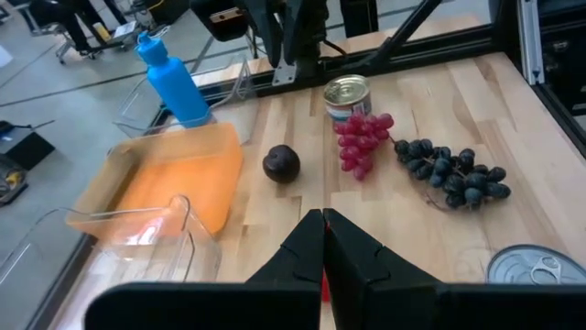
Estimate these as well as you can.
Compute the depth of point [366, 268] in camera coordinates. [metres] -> Estimated at 0.064 m.
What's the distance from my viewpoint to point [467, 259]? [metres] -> Point [467, 259] sits about 0.326 m away.
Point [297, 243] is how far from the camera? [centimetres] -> Close to 7.6 cm.
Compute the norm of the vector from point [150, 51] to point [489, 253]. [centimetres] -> Approximately 60.3 cm.
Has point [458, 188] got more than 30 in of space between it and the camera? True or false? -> false
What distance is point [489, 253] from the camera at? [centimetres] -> Looks like 32.3 cm.
